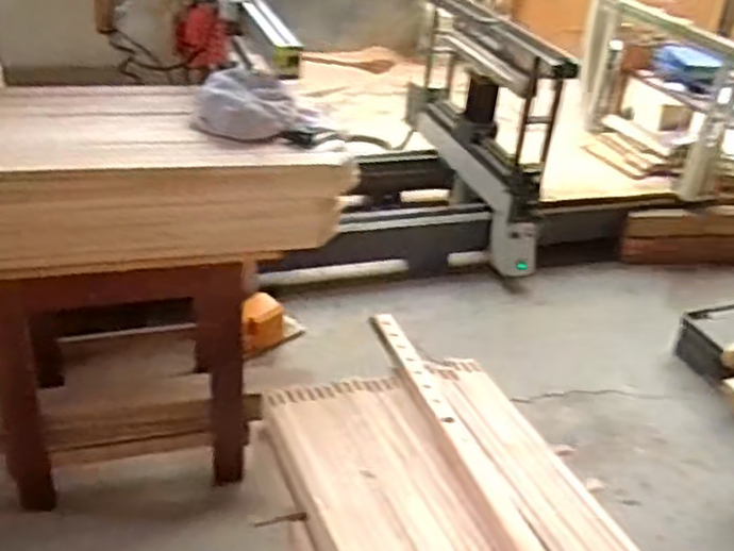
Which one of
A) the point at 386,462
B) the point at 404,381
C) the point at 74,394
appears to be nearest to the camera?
the point at 386,462

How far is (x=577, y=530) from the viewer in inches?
54.09

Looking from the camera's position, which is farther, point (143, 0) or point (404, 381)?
point (143, 0)

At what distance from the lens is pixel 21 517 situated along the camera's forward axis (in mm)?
1915

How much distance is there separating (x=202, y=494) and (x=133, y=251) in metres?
0.754

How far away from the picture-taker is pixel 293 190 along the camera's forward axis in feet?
5.617

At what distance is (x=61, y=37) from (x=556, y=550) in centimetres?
171.5

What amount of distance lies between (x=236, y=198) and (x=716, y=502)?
1.547 meters

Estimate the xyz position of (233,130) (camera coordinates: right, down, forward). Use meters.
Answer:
(-0.288, -0.313, 1.655)

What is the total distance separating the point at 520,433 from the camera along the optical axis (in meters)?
1.598

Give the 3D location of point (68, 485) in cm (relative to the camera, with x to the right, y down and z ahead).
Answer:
(-76.3, 53.7, 196.0)

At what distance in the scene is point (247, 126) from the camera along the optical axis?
1664 mm

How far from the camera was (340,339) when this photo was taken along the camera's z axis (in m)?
2.506

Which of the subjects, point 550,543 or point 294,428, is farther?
point 294,428

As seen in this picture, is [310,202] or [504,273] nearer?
[310,202]

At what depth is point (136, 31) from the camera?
6.709 ft

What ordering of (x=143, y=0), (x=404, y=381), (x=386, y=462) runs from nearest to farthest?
(x=386, y=462) < (x=404, y=381) < (x=143, y=0)

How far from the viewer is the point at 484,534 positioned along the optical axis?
134.1 centimetres

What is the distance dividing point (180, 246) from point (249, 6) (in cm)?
58.7

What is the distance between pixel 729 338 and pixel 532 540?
1557mm

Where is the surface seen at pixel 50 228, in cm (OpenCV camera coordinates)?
(-65.9, -9.9, 159.5)

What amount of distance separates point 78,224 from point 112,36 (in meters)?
0.693

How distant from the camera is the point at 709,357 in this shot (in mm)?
2515
